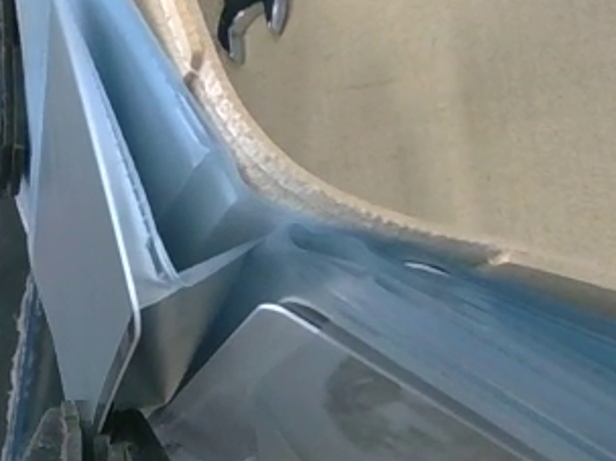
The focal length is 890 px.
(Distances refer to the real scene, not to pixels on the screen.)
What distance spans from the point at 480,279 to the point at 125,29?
0.193 feet

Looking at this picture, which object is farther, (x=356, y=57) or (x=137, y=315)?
(x=356, y=57)

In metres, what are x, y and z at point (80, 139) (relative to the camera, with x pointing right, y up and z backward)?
(-0.034, 0.014, -0.129)

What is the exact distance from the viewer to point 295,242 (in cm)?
11.8

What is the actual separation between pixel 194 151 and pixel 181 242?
14mm

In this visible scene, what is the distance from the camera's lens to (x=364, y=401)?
0.127 meters

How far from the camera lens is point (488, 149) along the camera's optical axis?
261mm

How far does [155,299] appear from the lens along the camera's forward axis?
0.378ft

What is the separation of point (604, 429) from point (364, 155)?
17.9cm

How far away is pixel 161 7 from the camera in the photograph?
0.404 feet

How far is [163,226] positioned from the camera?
126mm

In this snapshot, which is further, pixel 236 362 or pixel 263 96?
pixel 263 96

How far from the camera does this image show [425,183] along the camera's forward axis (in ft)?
0.891

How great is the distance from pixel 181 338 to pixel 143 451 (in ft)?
0.060

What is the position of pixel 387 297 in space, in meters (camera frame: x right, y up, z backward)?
(0.010, -0.009, -0.119)

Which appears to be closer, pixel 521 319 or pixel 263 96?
pixel 521 319

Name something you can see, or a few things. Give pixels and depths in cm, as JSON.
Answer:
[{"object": "beige cover", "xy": [190, 39], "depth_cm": 12.0}, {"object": "light blue credit card", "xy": [68, 143], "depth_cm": 13.4}]

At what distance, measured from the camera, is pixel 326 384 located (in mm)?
127
